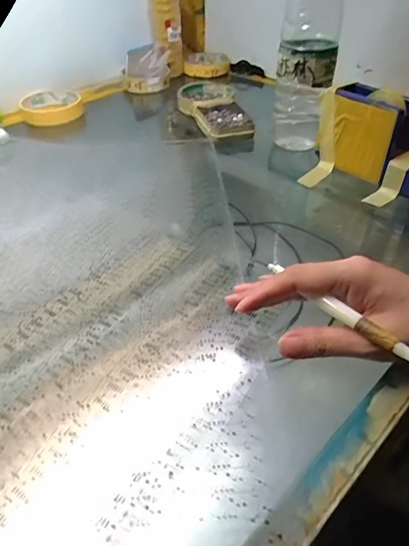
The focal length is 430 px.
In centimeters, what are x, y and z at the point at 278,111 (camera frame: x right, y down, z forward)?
(9.2, -19.8, 52.5)

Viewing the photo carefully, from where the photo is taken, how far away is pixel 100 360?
28.9 cm

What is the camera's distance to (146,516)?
214 mm

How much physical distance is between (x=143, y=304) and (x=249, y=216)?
375 millimetres

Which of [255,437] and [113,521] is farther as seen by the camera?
[255,437]

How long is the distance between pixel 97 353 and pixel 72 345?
0.020 metres

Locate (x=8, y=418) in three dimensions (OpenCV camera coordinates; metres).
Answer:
(-0.116, 0.086, 0.253)

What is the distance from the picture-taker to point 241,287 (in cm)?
32.4

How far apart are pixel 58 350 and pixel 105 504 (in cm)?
11.3

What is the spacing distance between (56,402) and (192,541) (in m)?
0.115

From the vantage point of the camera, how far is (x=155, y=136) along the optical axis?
0.826 metres

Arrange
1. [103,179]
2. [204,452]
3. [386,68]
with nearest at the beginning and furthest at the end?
[204,452], [386,68], [103,179]

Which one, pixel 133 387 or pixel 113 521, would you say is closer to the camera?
pixel 113 521

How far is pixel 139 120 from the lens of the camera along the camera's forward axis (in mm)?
779

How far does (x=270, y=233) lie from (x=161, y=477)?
0.499 metres

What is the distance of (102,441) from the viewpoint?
9.64 inches

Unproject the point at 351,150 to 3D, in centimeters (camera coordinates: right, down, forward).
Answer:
(16.0, -13.2, 46.3)

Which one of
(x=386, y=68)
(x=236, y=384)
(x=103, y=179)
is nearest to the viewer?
(x=236, y=384)

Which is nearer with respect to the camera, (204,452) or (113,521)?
(113,521)

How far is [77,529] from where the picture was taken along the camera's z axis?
0.207 m

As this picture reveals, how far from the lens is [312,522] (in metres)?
0.216

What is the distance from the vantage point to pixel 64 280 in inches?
13.81

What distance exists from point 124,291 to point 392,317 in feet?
0.648
